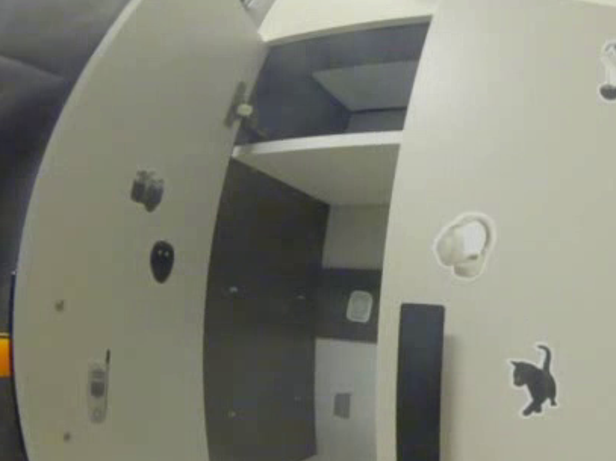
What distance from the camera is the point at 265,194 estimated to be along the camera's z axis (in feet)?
2.05

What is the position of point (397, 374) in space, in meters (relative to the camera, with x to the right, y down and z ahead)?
(0.064, 0.122, 0.350)

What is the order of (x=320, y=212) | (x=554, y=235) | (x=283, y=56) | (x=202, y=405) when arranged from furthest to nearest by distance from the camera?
(x=320, y=212)
(x=283, y=56)
(x=202, y=405)
(x=554, y=235)

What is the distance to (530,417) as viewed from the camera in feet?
1.04

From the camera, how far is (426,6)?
19.29 inches

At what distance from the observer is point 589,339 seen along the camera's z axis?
1.014ft

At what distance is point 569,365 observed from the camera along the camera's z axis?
1.021 ft

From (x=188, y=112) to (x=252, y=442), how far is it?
1.426 feet

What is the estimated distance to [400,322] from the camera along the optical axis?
0.36 metres

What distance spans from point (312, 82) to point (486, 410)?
1.802 feet

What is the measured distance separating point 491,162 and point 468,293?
0.12 metres

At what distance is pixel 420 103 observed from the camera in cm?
41.7

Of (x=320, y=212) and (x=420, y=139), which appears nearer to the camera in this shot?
(x=420, y=139)

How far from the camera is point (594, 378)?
0.985 ft

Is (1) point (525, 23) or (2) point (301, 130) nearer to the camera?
(1) point (525, 23)

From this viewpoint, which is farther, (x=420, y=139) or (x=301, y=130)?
(x=301, y=130)

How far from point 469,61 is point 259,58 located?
265 mm

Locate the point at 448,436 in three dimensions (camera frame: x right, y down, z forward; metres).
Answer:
(0.101, 0.184, 0.342)

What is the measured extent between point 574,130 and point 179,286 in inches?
15.65

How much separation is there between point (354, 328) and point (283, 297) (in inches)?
5.31

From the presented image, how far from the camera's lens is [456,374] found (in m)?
0.35

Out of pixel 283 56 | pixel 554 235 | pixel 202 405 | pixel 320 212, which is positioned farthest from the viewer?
pixel 320 212

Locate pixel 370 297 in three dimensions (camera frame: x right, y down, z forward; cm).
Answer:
(9.4, 11.3, 72.5)
